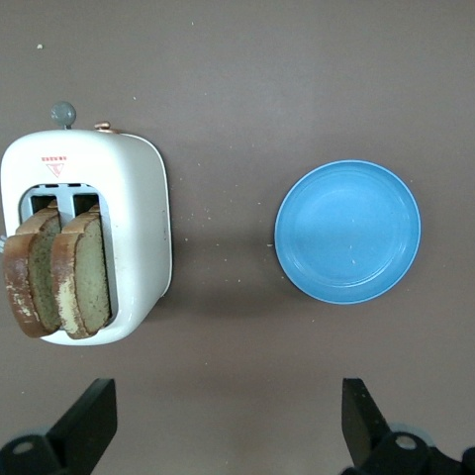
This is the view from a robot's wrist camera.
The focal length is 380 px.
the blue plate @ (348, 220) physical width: 20 cm.
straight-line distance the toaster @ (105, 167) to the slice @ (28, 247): 10 cm.
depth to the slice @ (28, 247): 32 cm.
